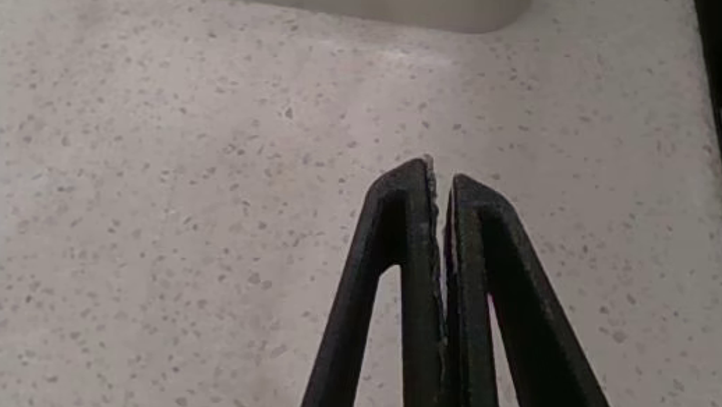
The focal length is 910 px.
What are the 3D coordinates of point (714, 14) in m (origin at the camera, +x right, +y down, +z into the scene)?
(0.142, -0.076, 0.370)

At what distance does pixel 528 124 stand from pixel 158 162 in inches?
5.39

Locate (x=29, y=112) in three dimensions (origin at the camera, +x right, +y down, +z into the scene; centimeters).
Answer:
(-12.5, -3.4, 33.8)

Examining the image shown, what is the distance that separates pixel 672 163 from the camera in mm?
329

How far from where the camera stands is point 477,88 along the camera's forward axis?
1.144 feet

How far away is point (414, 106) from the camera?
13.49 inches

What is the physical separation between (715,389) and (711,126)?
0.106 m

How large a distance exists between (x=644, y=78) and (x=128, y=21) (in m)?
0.205

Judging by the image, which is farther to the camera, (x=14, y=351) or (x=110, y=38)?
(x=110, y=38)

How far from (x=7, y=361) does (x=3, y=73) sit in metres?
0.124

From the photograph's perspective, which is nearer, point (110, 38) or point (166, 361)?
point (166, 361)

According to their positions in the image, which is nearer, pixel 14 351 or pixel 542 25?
pixel 14 351

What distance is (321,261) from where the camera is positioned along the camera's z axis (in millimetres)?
303

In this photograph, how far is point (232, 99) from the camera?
1.125ft

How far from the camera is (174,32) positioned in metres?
0.362

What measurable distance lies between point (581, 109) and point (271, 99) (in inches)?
4.61

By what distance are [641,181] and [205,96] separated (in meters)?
0.163

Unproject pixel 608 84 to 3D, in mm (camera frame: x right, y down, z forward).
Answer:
(95, -45, 350)

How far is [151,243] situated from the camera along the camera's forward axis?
12.05 inches

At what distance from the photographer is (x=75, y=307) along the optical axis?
0.957 ft

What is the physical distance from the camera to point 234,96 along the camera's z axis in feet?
1.128
